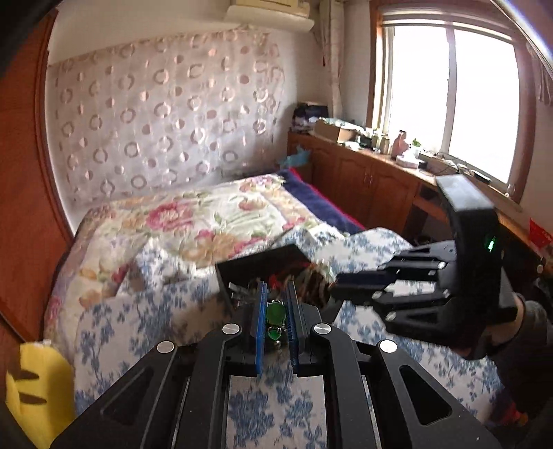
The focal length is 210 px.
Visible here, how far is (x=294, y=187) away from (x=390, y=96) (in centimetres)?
135.9

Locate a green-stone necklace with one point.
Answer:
(275, 313)

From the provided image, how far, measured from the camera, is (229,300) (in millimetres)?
235

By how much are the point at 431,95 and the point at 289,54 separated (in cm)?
144.8

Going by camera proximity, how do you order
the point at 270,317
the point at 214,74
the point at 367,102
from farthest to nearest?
1. the point at 367,102
2. the point at 214,74
3. the point at 270,317

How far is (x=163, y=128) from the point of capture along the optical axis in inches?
60.06

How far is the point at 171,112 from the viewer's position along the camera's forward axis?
148.2 cm

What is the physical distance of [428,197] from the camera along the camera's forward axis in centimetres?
108.1

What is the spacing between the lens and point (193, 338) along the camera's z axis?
243 mm

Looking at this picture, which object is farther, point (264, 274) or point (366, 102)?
point (366, 102)

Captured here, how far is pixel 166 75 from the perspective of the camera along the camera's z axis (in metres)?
1.260

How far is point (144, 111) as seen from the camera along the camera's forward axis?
4.428ft

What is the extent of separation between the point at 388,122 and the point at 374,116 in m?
0.141

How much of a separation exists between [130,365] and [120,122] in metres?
1.960

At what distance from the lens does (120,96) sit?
3.758ft

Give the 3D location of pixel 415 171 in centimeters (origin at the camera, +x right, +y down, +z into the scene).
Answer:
(93.9, -42.5, 115.9)

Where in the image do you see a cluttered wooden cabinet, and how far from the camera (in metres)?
(373, 173), 1.378 metres

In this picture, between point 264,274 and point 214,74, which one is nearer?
point 264,274

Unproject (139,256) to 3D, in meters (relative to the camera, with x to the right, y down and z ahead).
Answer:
(-0.533, 0.083, 0.701)
